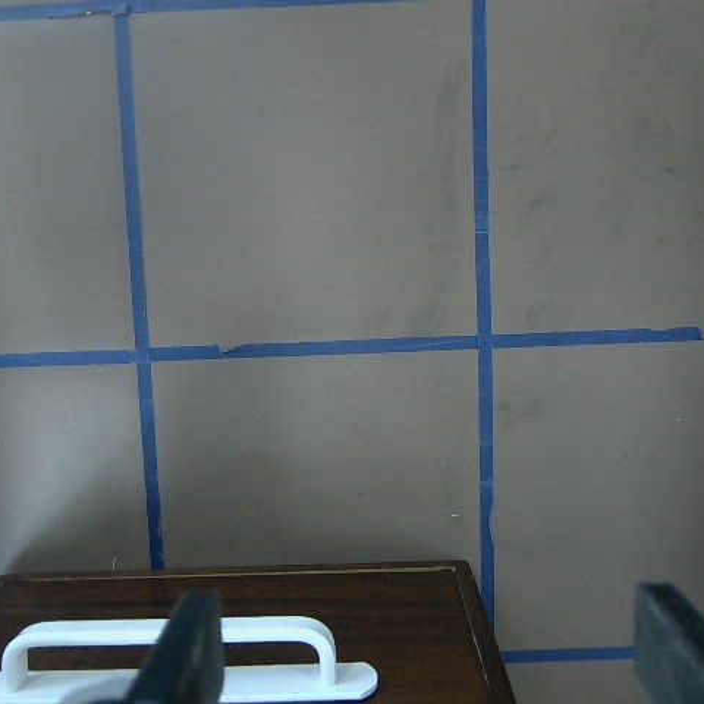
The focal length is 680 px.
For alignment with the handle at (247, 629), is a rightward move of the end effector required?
no
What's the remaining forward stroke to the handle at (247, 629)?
167 millimeters
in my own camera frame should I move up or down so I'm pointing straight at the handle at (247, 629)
down
